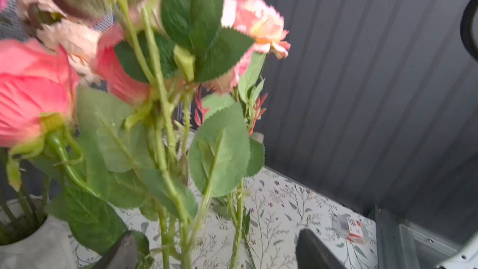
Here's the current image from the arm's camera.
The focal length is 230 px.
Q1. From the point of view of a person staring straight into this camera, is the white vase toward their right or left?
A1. right

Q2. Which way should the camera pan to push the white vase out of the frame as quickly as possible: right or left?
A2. right

